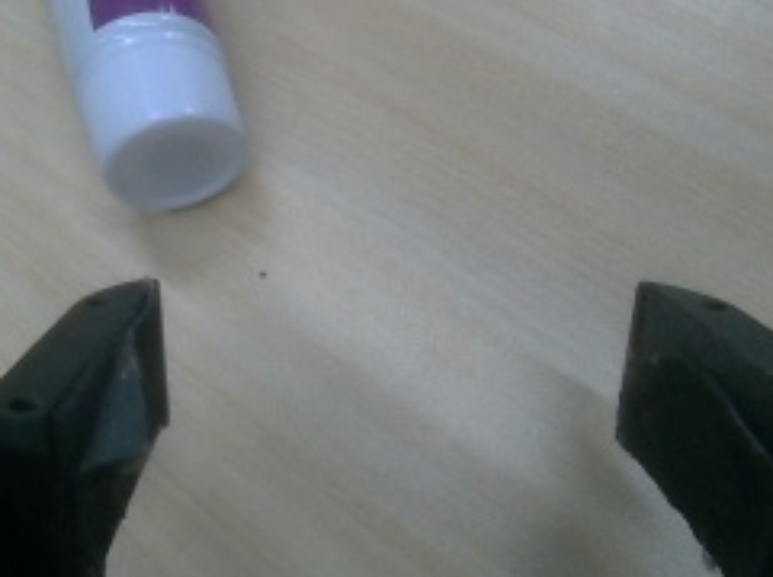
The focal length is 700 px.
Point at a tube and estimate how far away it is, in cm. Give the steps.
Pixel: (139, 43)
Endpoints: (64, 63), (207, 15)
Apparent size = √((207 − 64)² + (63 − 15)²) = 151 px
Actual size ≈ 2.7 cm
Depth = focal length × actual size ÷ apparent size = 700 × 2.7 ÷ 151 = 12.5 cm
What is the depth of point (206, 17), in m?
0.127
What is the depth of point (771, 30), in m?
0.147
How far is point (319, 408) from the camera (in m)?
0.124
